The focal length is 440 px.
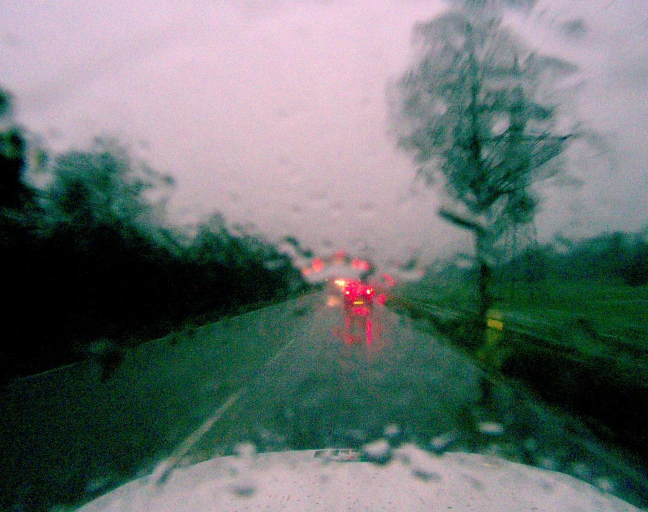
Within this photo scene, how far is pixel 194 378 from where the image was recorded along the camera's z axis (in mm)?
7236

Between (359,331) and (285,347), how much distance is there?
13.3 metres

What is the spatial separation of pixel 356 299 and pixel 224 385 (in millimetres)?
17189

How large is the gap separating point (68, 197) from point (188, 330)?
10.3m

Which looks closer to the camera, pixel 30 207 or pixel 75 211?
pixel 75 211

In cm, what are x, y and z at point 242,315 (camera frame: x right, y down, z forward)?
(-410, 304, 2262)

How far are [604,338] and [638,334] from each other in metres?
1.94

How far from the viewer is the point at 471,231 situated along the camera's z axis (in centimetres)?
1702

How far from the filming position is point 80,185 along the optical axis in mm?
21508

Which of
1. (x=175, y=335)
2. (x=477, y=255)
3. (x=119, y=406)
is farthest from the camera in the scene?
(x=477, y=255)

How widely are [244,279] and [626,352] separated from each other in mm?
33342

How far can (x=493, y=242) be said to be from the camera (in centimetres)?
1695

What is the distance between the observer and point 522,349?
930 centimetres

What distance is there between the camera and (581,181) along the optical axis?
17.3 m

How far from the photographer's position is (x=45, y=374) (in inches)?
314

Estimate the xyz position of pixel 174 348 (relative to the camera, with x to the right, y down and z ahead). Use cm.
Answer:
(-364, 227, 1090)

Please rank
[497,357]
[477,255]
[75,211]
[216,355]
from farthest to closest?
1. [75,211]
2. [477,255]
3. [216,355]
4. [497,357]

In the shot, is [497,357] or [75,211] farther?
[75,211]

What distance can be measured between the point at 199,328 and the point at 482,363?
1078 centimetres

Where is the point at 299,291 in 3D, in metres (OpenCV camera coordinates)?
(-3.30, 4.85, 60.41)

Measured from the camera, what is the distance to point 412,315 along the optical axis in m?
20.0

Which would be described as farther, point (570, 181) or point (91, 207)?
point (91, 207)

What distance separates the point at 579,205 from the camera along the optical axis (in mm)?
16406
